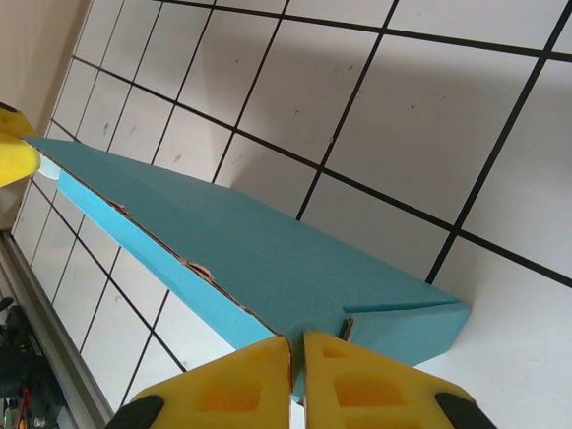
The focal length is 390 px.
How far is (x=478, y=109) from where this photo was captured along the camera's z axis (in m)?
0.21

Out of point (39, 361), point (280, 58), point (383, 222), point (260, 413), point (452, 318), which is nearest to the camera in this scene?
point (260, 413)

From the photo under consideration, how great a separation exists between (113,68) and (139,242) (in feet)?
1.42

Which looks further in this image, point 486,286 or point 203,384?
point 486,286

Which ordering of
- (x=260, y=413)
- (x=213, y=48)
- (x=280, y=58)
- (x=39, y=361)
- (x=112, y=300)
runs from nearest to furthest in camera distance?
(x=260, y=413), (x=280, y=58), (x=213, y=48), (x=112, y=300), (x=39, y=361)

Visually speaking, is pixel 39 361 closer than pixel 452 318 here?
No

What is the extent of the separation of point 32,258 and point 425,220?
0.56m

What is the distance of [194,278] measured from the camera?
0.11 m

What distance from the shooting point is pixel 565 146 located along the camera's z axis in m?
0.18

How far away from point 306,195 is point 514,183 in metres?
0.13

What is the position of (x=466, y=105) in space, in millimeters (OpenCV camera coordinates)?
(101, -61, 216)

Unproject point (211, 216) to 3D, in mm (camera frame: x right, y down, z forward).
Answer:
(-31, 1, 161)

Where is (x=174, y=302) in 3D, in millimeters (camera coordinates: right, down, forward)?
(-99, 79, 347)

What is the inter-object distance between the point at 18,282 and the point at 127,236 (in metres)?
0.55

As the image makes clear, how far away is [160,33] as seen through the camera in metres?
0.43

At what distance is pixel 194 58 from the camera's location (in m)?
0.38

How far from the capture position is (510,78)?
0.669ft

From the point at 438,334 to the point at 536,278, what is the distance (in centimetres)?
5.9

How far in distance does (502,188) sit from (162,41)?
37.9cm

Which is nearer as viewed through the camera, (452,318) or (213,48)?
(452,318)

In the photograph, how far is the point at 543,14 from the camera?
0.651 feet

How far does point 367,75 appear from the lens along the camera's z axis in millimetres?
259

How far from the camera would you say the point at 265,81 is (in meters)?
0.32
